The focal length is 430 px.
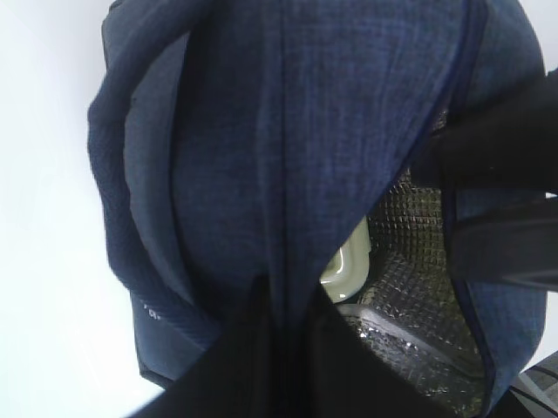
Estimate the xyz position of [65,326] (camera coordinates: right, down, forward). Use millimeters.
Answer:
(-128, 76, 255)

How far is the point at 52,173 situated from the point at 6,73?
5.9 centimetres

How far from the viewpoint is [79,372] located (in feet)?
0.850

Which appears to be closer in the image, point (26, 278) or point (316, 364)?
point (316, 364)

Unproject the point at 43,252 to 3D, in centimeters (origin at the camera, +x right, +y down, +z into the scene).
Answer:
(-13.8, 3.2, 24.9)

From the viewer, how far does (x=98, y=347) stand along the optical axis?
259mm

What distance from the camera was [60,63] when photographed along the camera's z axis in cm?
24.1

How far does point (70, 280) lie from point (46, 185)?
5.7cm

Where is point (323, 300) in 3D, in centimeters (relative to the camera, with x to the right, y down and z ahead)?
(1.0, 2.5, 10.2)

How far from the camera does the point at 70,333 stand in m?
0.256

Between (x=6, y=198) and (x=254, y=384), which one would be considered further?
(x=6, y=198)

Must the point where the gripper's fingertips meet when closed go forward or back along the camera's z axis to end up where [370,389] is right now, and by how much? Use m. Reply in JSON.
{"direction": "back", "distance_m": 0.051}

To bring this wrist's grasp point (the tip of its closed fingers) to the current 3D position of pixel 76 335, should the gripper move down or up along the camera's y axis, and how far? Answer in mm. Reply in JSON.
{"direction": "down", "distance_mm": 50}

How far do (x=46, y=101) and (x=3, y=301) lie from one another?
4.61 inches

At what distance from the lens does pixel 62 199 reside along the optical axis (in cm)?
24.8

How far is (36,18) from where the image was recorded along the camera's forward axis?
0.238m

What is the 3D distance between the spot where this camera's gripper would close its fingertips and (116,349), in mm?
185

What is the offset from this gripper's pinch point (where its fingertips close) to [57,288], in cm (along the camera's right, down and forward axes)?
(-13.3, 2.1, 13.2)

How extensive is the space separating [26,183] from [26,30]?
8.4 cm

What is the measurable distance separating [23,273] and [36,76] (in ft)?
0.366

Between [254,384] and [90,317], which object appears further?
[90,317]

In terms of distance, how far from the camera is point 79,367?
0.259 m

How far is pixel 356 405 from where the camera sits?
64mm

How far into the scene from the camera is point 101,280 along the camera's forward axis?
0.256 meters
